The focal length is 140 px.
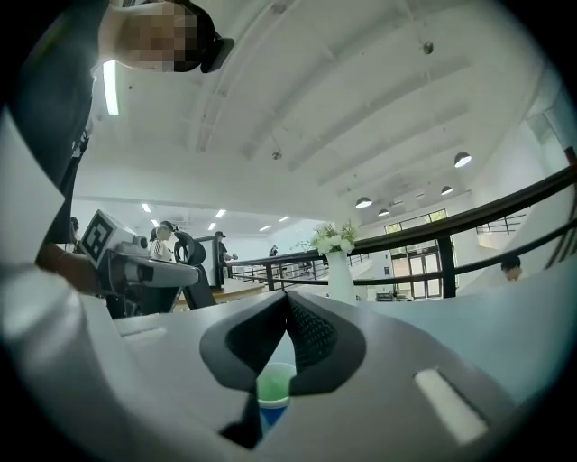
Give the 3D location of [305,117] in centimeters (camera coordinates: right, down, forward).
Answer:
(33.0, -232.7, 245.6)

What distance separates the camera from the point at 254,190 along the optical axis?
327.9cm

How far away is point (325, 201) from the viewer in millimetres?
5036

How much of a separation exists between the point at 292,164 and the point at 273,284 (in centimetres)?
353.6

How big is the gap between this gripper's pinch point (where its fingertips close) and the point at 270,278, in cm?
134.6

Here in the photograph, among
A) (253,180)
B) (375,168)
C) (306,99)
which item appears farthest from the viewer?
(375,168)

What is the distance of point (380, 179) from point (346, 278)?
17.452 feet

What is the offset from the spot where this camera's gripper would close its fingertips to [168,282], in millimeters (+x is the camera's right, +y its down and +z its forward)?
(-143, 17, 21)

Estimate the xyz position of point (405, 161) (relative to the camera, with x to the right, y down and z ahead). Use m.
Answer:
(3.835, -2.168, 3.455)

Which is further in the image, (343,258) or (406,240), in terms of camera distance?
(406,240)

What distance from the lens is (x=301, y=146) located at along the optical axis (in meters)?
3.296

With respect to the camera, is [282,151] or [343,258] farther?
[282,151]

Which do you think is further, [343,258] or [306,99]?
[306,99]

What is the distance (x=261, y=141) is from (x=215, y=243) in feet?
8.851

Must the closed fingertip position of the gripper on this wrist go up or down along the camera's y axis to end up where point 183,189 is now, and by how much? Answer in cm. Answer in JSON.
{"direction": "up", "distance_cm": 78.8}

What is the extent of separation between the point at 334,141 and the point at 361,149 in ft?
3.113

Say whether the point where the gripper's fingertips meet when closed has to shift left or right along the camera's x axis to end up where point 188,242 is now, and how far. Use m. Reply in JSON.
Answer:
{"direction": "left", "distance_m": 0.433}

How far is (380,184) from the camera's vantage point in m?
4.689

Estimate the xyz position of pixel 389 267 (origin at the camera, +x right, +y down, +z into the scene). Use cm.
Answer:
(490.1, 203.8, 570.7)

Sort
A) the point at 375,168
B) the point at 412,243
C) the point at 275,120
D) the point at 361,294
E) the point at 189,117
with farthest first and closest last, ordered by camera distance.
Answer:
the point at 361,294, the point at 375,168, the point at 275,120, the point at 189,117, the point at 412,243

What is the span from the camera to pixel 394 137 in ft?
9.413

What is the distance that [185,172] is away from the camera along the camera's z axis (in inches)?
89.71

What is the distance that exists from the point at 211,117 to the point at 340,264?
2.937 meters

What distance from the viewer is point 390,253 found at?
5.840m

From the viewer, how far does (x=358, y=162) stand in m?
3.809

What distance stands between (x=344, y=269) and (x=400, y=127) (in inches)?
173.29

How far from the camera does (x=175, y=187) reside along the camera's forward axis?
7.014 feet
